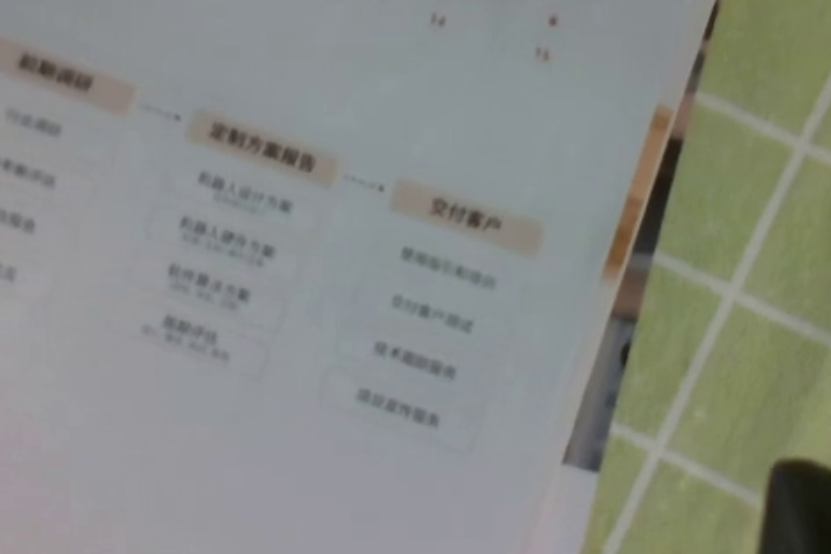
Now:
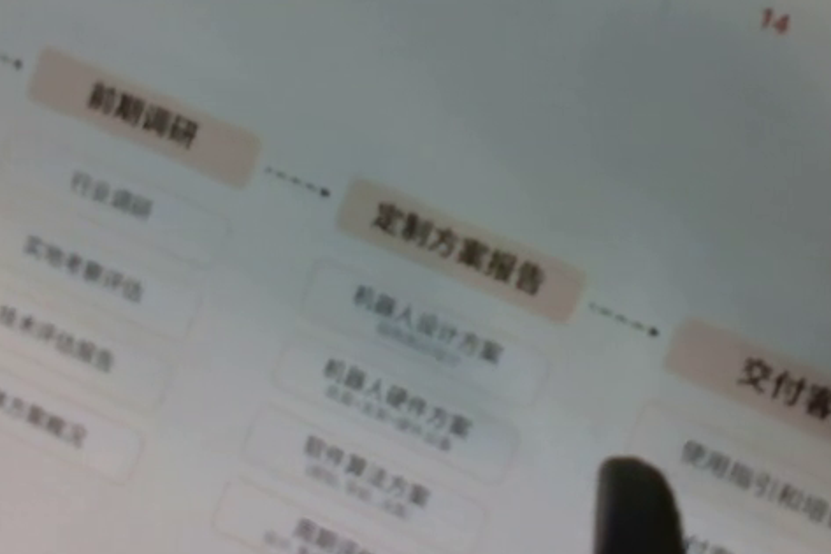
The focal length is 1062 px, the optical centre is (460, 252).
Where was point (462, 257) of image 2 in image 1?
[266, 152]
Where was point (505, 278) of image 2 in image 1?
[292, 163]
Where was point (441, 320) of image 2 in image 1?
[254, 190]
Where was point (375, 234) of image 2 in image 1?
[210, 141]
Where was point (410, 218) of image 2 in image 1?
[232, 131]
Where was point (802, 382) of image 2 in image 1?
[464, 209]
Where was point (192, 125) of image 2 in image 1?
[89, 79]
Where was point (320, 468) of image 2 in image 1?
[179, 284]
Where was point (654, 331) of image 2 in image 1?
[381, 188]
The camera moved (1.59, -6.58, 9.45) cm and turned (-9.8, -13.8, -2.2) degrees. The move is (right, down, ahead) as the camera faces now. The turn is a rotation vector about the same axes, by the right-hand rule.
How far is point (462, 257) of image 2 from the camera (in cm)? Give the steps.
In image 1: (266, 152)
Lens distortion: small
With the camera's turn undone = (266, 152) rotated by (9.8, 13.8, 2.2) degrees = (530, -37)
Disparity in y = -37 − 257 = -294 px
Pixels from centre = -37 − 252 = -289 px
Depth = (focal length × move down − pixels from centre × move ahead) / disparity = (1062 × (-6.58) − (-289) × 9.45) / (-294) = (-6987.96 − (-2731.05)) / (-294) = -4256.91 / (-294) = 14.5 cm
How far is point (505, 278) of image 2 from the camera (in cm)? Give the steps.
In image 1: (292, 163)
Lens distortion: small
With the camera's turn undone = (292, 163) rotated by (9.8, 13.8, 2.2) degrees = (556, -25)
Disparity in y = -25 − 278 = -303 px
Pixels from centre = -25 − 252 = -277 px
Depth = (focal length × move down − pixels from centre × move ahead) / disparity = (1062 × (-6.58) − (-277) × 9.45) / (-303) = (-6987.96 − (-2617.65)) / (-303) = -4370.31 / (-303) = 14.4 cm
